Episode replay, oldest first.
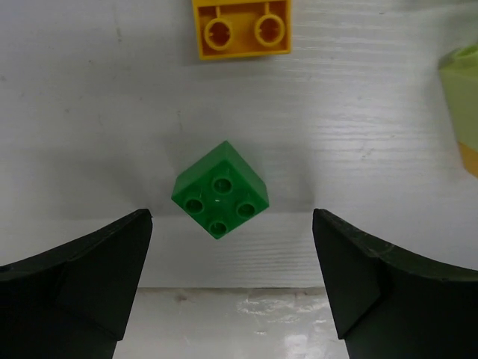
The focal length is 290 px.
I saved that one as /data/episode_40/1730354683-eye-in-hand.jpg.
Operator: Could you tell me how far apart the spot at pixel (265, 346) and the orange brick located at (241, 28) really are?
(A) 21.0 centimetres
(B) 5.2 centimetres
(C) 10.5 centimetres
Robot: (A) 21.0 centimetres
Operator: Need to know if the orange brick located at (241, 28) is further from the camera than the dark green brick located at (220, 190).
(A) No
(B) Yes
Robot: (A) No
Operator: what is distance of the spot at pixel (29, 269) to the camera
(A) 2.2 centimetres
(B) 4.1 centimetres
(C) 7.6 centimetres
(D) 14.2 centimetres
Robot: (C) 7.6 centimetres
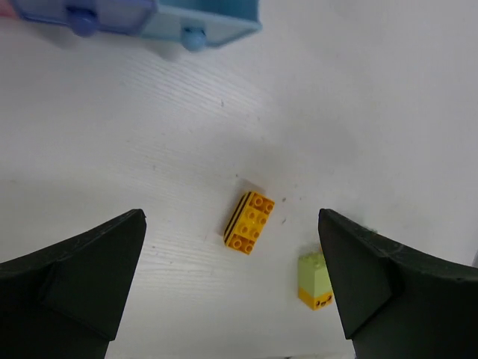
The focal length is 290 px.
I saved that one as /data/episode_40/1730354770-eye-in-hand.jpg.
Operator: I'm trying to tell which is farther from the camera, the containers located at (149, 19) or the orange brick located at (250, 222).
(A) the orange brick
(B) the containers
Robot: (A) the orange brick
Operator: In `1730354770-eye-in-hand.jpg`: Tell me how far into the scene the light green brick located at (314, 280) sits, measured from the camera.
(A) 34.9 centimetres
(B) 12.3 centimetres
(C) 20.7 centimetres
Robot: (A) 34.9 centimetres
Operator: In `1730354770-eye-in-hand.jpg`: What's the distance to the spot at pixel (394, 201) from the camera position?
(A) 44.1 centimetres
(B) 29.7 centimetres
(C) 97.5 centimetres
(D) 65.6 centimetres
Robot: (A) 44.1 centimetres
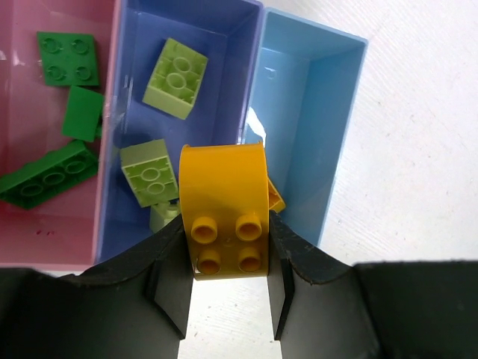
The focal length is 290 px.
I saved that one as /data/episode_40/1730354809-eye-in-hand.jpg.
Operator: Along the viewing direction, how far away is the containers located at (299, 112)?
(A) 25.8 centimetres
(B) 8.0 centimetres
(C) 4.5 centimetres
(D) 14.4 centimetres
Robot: (A) 25.8 centimetres
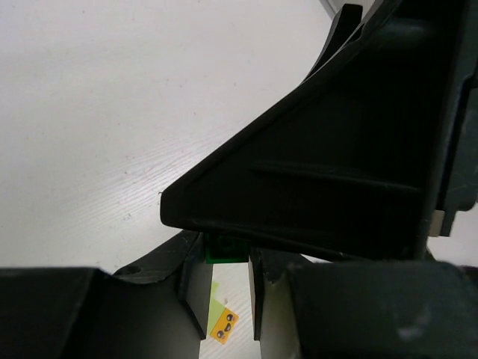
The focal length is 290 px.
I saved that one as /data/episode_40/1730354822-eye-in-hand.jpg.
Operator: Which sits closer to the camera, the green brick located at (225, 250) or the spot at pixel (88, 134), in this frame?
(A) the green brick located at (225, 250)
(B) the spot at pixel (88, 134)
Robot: (A) the green brick located at (225, 250)
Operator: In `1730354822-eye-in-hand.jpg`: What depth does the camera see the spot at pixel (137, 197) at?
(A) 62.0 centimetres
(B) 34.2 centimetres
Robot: (B) 34.2 centimetres
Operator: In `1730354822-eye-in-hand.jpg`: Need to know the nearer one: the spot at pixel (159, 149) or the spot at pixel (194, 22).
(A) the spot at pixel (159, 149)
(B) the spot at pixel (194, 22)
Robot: (A) the spot at pixel (159, 149)
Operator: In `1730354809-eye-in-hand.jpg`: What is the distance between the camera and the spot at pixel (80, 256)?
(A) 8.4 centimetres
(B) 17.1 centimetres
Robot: (B) 17.1 centimetres
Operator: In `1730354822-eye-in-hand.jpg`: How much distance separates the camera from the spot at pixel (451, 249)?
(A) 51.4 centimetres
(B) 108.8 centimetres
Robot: (A) 51.4 centimetres
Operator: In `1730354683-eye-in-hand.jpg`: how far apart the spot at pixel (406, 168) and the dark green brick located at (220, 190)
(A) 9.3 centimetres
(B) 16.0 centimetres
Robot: (A) 9.3 centimetres
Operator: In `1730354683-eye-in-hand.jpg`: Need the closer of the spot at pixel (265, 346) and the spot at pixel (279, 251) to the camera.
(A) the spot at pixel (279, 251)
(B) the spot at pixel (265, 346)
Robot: (A) the spot at pixel (279, 251)
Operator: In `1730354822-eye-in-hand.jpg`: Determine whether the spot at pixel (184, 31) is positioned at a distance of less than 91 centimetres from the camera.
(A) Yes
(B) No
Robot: (A) Yes
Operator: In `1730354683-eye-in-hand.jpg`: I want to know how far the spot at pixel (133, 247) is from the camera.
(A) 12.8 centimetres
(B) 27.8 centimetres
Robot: (A) 12.8 centimetres
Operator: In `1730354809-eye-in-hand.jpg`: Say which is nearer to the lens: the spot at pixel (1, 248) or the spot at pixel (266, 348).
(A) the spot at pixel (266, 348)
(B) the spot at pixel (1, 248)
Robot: (B) the spot at pixel (1, 248)
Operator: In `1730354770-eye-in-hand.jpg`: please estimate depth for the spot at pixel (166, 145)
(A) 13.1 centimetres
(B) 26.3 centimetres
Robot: (B) 26.3 centimetres
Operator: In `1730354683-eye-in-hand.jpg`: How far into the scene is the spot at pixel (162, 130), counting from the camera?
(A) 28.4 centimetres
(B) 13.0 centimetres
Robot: (B) 13.0 centimetres
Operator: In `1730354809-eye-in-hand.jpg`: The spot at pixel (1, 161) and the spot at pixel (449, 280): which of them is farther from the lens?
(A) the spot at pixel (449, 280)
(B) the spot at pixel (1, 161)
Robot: (B) the spot at pixel (1, 161)
